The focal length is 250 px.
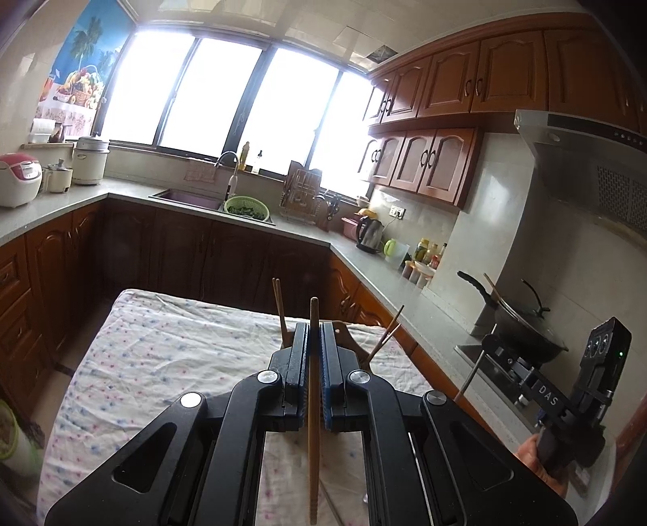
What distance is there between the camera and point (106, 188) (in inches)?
44.33

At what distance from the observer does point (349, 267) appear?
1273 millimetres

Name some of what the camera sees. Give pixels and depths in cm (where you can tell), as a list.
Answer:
- wooden chopstick (313, 425)
- white flowered cloth (162, 355): 39.3 cm
- kettle (369, 234): 166.5 cm
- stove (499, 382): 53.7 cm
- green colander (246, 203): 164.9 cm

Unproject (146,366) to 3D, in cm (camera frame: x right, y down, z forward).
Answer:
(-29.6, 18.1, 35.1)

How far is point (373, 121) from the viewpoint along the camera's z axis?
5.354 feet

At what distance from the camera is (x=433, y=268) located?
1281 millimetres

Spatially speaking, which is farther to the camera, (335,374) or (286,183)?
(286,183)

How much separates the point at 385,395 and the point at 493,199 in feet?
3.719

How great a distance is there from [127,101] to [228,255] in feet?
5.873

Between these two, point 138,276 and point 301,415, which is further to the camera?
point 138,276

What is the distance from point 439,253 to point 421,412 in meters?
1.484

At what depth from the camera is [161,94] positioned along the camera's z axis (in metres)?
1.471

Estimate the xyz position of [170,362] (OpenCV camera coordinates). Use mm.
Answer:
(-261, 181, 387)

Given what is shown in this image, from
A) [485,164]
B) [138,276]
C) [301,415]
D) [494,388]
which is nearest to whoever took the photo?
[301,415]

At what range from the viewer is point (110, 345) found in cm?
34.4

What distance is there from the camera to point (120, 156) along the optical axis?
1452mm

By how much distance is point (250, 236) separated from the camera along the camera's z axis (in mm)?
1408

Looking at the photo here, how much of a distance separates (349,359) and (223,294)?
1.536 m
